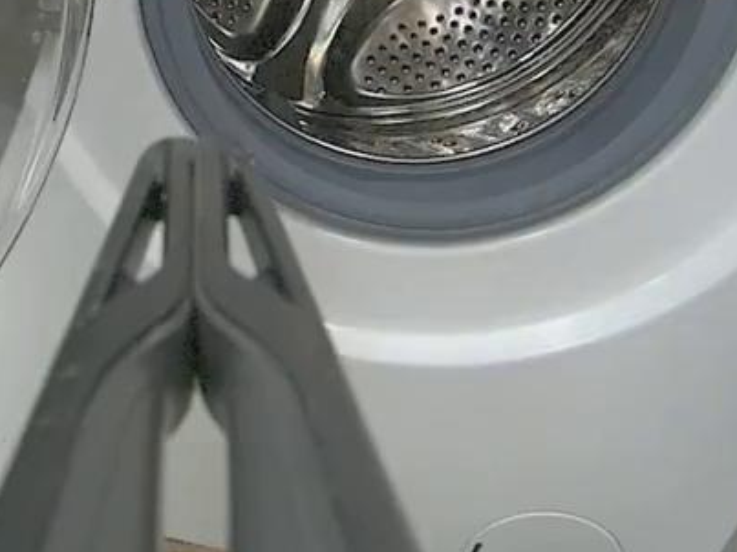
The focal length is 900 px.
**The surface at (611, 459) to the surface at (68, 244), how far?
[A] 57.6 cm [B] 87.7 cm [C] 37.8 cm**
C

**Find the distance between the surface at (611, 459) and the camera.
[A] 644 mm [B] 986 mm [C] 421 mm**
A

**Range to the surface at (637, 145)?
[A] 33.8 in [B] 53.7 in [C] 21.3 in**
C

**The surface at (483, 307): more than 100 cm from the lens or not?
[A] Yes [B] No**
B

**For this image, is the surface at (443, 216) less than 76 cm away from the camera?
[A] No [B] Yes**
B

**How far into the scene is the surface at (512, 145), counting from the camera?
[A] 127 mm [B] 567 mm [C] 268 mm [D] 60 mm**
B

